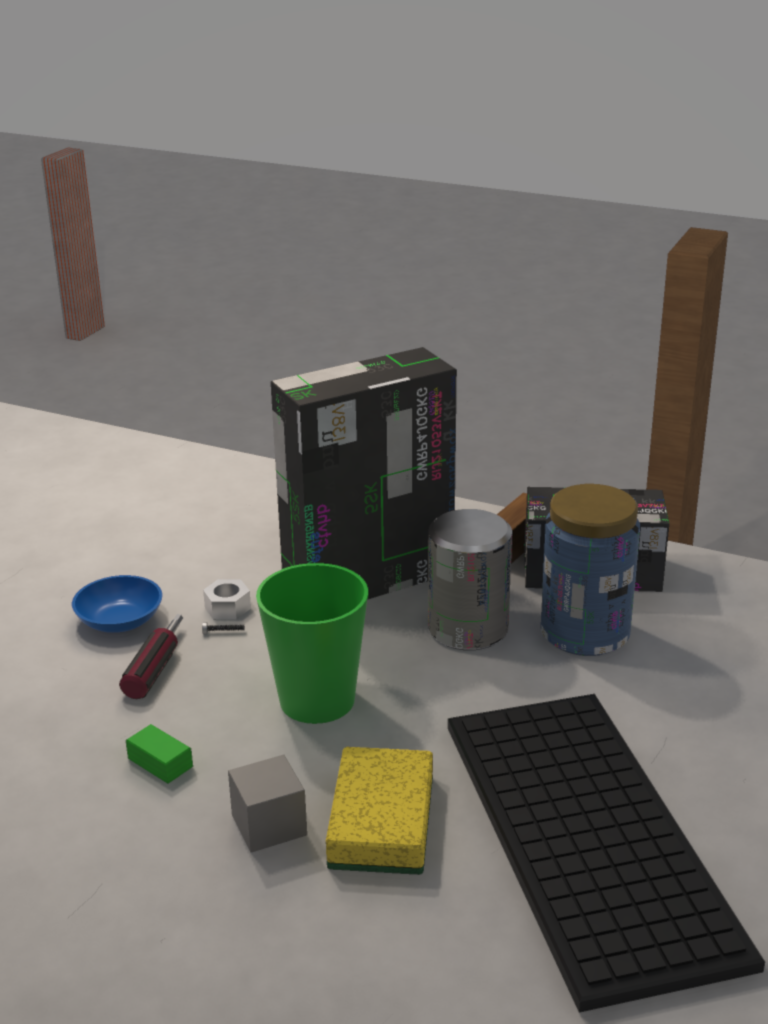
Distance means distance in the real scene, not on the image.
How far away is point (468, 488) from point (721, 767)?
94.90 inches

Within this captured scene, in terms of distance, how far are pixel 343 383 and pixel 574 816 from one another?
432 millimetres

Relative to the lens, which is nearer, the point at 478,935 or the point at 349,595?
the point at 478,935

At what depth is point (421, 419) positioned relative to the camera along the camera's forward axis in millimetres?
1241

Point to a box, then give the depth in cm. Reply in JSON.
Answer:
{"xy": [366, 465], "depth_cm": 123.4}

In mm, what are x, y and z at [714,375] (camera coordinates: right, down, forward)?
(990, -409, 4077)

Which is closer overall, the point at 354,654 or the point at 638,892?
the point at 638,892

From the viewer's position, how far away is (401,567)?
1.307 meters

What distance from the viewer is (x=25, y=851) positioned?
3.323 feet

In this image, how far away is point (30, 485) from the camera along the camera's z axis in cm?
151.7

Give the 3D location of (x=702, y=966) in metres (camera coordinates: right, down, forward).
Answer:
(0.209, 0.298, 0.891)

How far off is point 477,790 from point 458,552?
8.54 inches

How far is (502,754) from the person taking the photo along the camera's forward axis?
1.080m

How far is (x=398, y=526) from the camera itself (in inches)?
50.51

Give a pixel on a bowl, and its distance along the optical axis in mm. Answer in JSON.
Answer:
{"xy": [117, 603], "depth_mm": 1297}

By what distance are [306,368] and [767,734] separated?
315.8cm

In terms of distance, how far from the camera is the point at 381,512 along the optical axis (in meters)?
1.266

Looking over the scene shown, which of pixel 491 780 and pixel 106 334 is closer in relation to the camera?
pixel 491 780

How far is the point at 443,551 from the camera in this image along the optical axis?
1.184m
